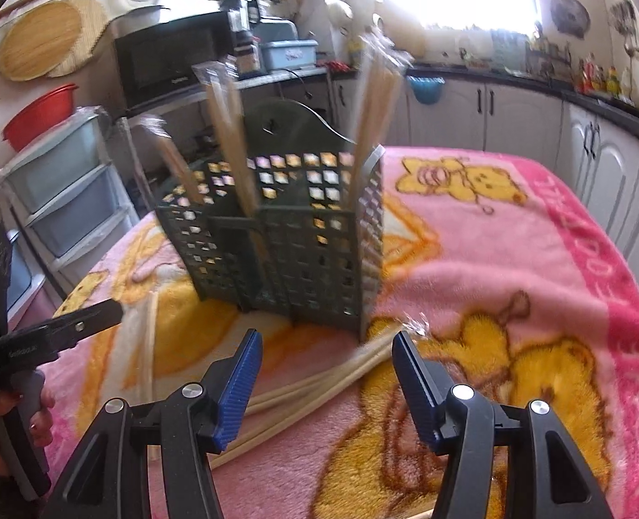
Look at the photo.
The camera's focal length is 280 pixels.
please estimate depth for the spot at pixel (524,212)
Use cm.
roughly 29.5 cm

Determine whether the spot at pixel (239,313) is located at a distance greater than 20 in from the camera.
no

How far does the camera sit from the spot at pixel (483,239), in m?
roughly 0.268 m

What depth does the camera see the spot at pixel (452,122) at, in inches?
roughly 46.5 in

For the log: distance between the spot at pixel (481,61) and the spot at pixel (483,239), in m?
roughly 1.605 m

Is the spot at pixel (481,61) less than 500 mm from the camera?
no

